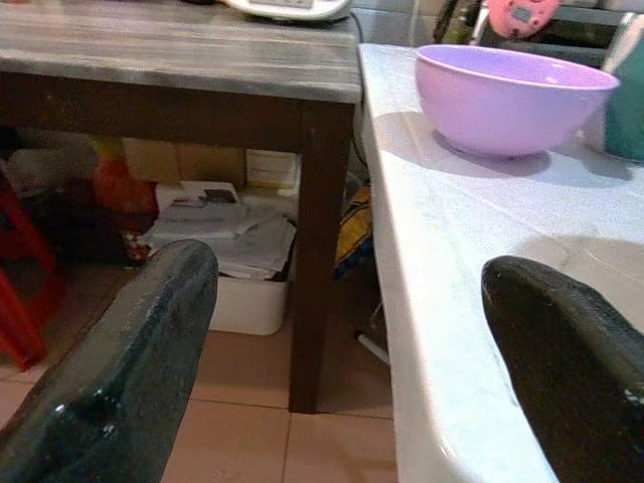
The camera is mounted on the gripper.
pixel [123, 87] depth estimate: 46.9cm.
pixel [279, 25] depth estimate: 74.5cm.
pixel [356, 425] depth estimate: 86.6cm.
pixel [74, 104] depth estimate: 49.0cm.
